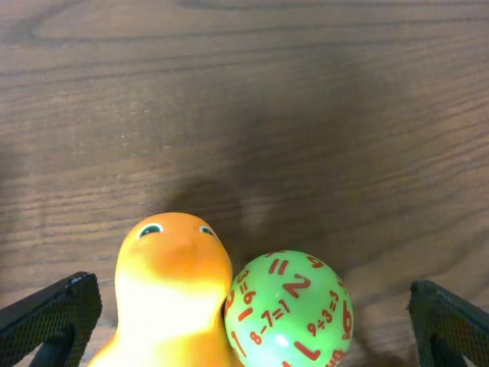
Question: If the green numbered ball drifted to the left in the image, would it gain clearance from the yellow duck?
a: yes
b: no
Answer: b

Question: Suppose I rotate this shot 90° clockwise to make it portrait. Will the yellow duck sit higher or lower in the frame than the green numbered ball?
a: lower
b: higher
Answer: b

